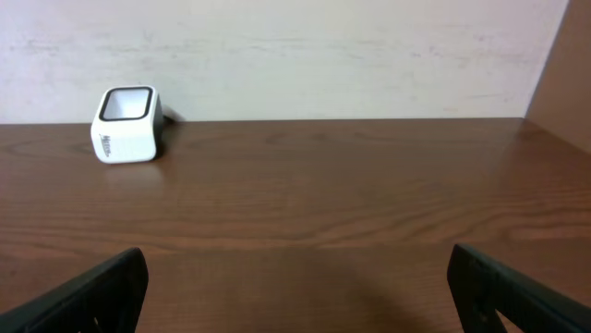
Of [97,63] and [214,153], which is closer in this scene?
[214,153]

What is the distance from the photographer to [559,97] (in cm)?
54.5

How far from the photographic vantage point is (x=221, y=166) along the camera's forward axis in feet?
1.480

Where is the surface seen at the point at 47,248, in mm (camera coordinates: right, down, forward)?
(-258, 87, 312)

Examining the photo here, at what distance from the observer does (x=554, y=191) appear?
400mm

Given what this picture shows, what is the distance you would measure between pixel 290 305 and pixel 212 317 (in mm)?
66

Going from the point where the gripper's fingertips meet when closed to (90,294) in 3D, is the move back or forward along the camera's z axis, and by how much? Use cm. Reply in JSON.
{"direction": "back", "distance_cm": 2.5}

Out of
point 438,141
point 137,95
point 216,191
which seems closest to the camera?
point 216,191

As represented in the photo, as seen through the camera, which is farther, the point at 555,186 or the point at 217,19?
the point at 217,19

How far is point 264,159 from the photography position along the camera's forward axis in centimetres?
47.1

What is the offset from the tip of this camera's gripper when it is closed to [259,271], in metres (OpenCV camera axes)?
(-0.032, 0.067, 0.194)

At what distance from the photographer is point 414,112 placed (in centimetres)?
60.8

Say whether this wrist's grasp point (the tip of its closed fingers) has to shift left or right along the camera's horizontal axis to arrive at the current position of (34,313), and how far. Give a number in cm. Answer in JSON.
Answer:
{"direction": "left", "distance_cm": 5.3}

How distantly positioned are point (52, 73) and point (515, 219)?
0.760m

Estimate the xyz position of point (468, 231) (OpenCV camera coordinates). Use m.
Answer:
(0.198, 0.075, 0.335)

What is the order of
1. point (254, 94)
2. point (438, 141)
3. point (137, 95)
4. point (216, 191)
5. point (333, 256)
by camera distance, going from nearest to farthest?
point (333, 256) → point (216, 191) → point (137, 95) → point (438, 141) → point (254, 94)

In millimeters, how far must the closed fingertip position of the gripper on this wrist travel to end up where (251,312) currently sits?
185

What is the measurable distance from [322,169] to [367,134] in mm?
152

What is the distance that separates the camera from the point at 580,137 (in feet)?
1.676

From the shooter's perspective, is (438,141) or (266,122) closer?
(438,141)

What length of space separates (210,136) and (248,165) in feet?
0.412

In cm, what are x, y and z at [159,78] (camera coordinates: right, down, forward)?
(-24.6, -16.0, 55.0)

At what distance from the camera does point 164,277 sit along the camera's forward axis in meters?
0.283

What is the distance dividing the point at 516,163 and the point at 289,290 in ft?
1.375

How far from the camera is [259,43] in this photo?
52.8 cm

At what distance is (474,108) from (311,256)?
51.1 centimetres

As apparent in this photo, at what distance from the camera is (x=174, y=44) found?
20.60 inches
